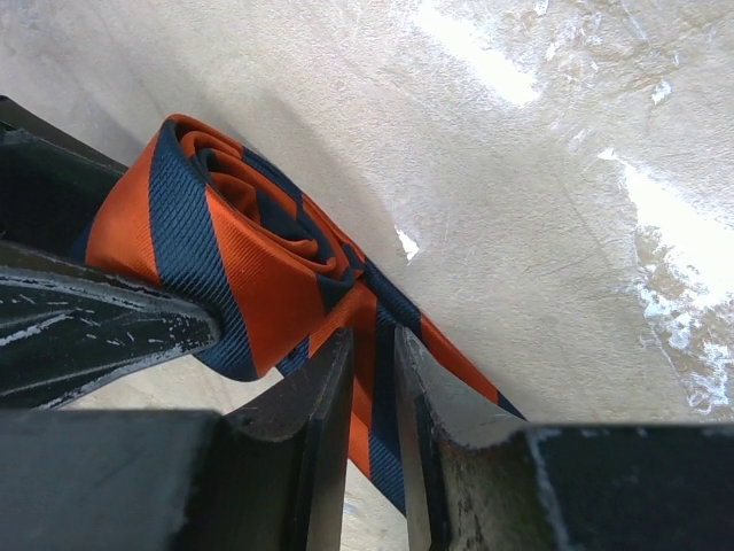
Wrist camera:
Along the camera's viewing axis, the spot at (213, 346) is 11.9 cm out.
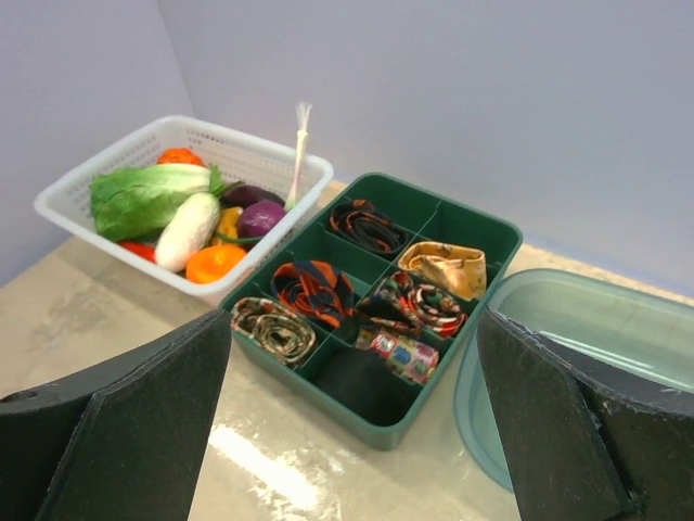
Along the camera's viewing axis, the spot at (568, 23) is 41.4 cm out.
